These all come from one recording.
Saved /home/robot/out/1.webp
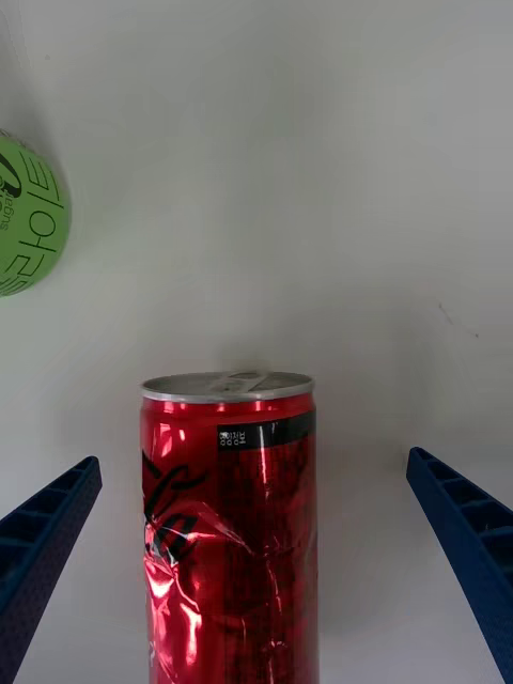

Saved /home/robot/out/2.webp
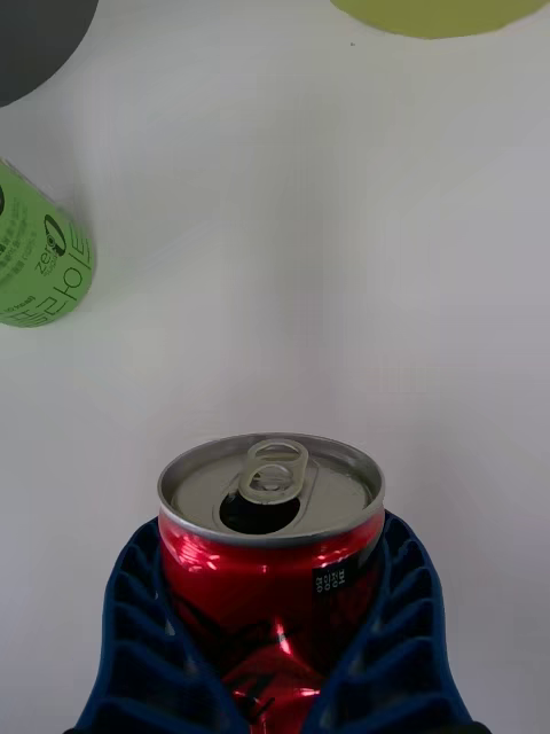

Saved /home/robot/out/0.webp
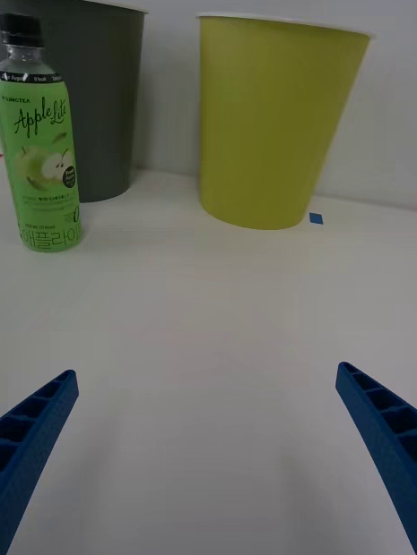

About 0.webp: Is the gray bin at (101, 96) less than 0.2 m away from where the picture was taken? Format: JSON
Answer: {"answer": false}
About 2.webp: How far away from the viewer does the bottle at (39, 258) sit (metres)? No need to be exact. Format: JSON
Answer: {"answer_m": 0.19}
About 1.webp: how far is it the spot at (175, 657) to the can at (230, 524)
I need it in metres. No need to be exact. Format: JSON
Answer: {"answer_m": 0.04}
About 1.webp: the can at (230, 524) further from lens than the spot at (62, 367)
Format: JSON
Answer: {"answer": false}
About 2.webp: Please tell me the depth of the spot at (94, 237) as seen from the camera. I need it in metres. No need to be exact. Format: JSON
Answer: {"answer_m": 0.23}
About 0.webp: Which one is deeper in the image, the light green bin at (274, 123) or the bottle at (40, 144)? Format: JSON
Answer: {"answer": "light green bin"}
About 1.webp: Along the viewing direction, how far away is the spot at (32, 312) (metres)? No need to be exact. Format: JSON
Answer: {"answer_m": 0.17}
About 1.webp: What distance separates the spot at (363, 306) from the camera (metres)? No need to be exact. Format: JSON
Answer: {"answer_m": 0.15}
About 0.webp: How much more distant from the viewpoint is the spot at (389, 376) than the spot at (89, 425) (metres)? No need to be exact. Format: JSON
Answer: {"answer_m": 0.06}
